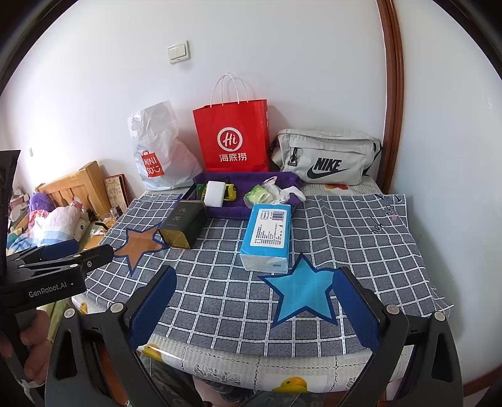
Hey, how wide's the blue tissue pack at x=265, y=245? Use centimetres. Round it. 9
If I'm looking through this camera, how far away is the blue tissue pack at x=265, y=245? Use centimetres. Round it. 36
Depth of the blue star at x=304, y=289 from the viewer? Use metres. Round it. 0.33
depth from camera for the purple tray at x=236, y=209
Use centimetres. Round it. 49
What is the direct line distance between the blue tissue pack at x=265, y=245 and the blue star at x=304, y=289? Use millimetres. 111
